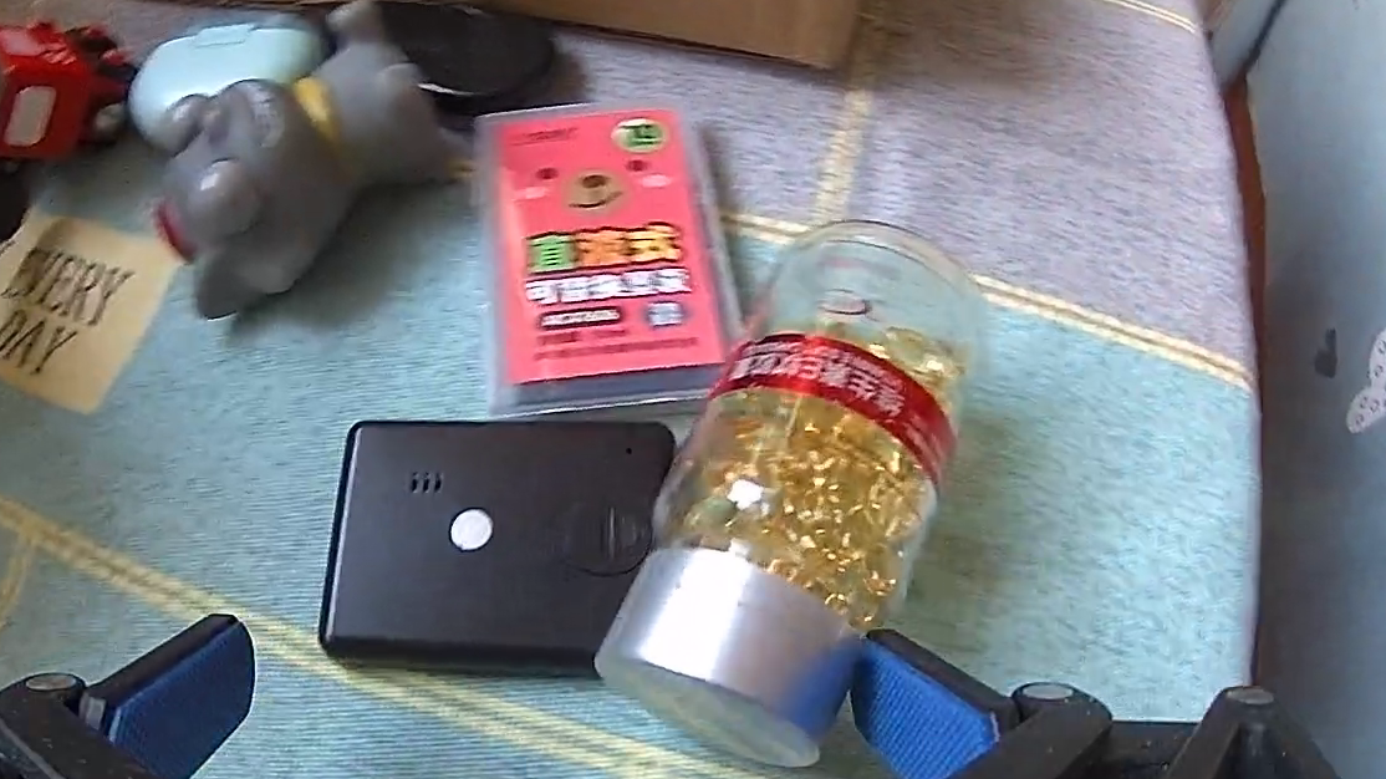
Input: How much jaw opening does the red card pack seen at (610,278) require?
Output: 2.1 inches
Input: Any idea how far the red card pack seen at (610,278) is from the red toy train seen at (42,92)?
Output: 6.5 inches
